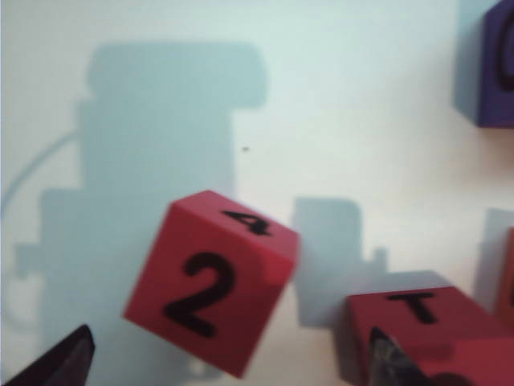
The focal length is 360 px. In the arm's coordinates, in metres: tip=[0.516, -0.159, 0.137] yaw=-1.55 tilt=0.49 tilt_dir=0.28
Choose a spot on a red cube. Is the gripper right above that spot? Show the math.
Red cube: at (210, 282)
Going straight down, the gripper lands at: (252, 295)
Gap right in the image ≈ -0.016 m
Gap up in the image ≈ 0.003 m
Image right, in the arm's axes = (cos(yaw), sin(yaw)) = (cos(-1.55), sin(-1.55)) = (0.021, -1.000)
Image up, in the arm's axes = (-sin(yaw), cos(yaw)) = (1.000, 0.021)
Move = gap right × image right + gap up × image up = -0.016 × (0.021, -1.000) + 0.003 × (1.000, 0.021) = (0.003, 0.016) m
New position = tip + move = (0.516, -0.159) + (0.003, 0.016) = (0.519, -0.143) m
Distance to move = √(0.003² + 0.016²) = 0.016 m
Lined up (within 0.02 m)? 0.016 < 0.02, so yes
